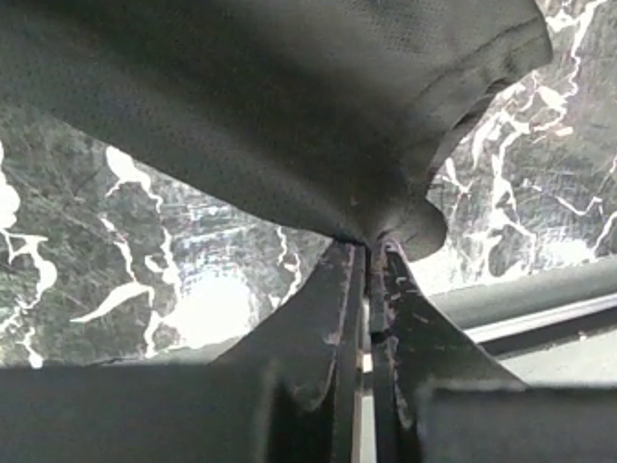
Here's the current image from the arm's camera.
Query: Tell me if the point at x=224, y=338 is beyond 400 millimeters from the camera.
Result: no
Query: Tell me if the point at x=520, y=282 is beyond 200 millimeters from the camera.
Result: yes
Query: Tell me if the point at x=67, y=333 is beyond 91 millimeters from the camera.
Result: yes
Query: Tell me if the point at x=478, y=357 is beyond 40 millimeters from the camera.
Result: yes
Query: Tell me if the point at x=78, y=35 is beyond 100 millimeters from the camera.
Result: yes
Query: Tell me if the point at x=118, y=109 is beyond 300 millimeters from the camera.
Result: no
